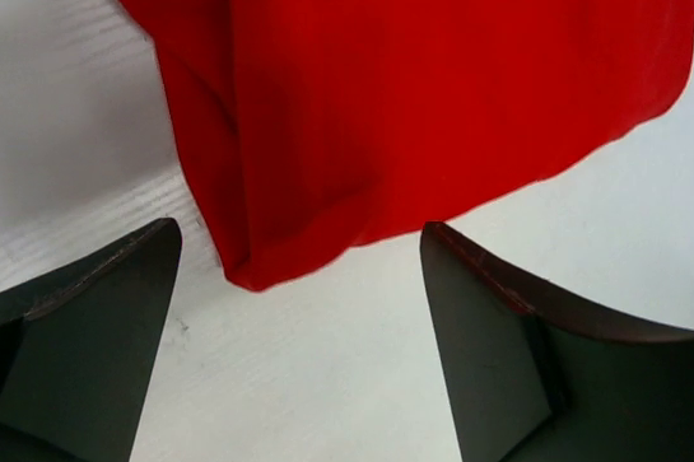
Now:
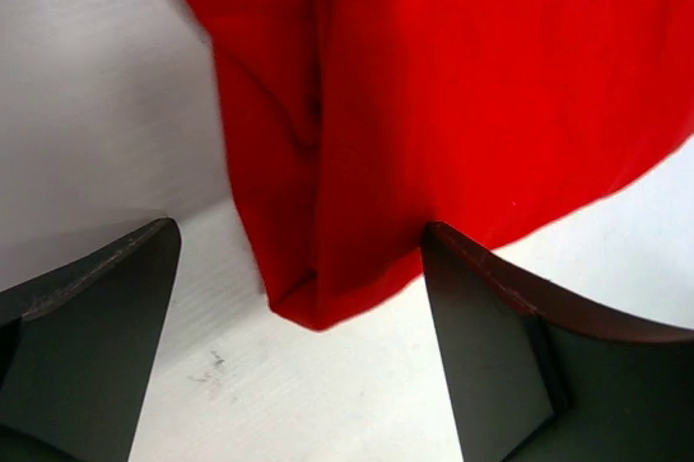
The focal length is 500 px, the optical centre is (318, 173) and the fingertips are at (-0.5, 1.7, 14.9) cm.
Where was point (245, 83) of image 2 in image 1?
[184, 76]
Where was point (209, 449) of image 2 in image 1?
[181, 413]
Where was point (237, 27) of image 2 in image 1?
[172, 25]
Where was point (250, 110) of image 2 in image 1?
[192, 98]
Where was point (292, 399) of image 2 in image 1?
[262, 367]
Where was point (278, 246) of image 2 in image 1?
[228, 219]
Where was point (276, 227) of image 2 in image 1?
[226, 202]
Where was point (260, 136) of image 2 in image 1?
[204, 122]
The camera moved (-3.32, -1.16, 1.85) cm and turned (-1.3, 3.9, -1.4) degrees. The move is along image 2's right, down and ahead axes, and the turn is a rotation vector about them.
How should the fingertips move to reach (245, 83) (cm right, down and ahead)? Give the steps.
Same point in image 1: (184, 76)
Lens distortion: small
Corrected for the turn = (184, 76) rotated by (1.3, -3.9, 1.4) degrees = (149, 58)
Shift in x = 149 - 245 = -96 px
Pixels from centre = 149 - 318 = -169 px
Depth = (focal length * move right - pixels from centre * move ahead) / shift = (500 * (-3.32) - (-169) * 1.85) / (-96) = (-1660 - (-312.65)) / (-96) = -1347.35 / (-96) = 14.0 cm
Right of the camera = (x - centre x) * depth / focal length = (245 - 318) * 14.0 / 500 = -2.0 cm
Down from the camera = (y - centre y) * depth / focal length = (83 - 173) * 14.0 / 500 = -2.5 cm
From the fingertips = (right, down, depth) - fingertips = (-2.0, -2.5, 14.0) - (-0.5, 1.7, 14.9) = (-1.5, -4.2, -0.9) cm
If I closed now, would that point be between the fingertips? no
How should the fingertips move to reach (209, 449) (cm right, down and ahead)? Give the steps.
Same point in image 1: (181, 413)
Lens distortion: small
Corrected for the turn = (181, 413) rotated by (1.3, -3.9, 1.4) degrees = (140, 400)
Shift in x = 140 - 209 = -69 px
Pixels from centre = 140 - 318 = -178 px
Depth = (focal length * move right - pixels from centre * move ahead) / shift = (500 * (-3.32) - (-178) * 1.85) / (-69) = (-1660 - (-329.3)) / (-69) = -1330.7 / (-69) = 19.3 cm
Right of the camera: about -4.3 cm
Down from the camera: about 10.8 cm
From the fingertips = (right, down, depth) - fingertips = (-4.3, 10.8, 19.3) - (-0.5, 1.7, 14.9) = (-3.8, 9.1, 4.4) cm
If I closed now, would that point be between the fingertips? no
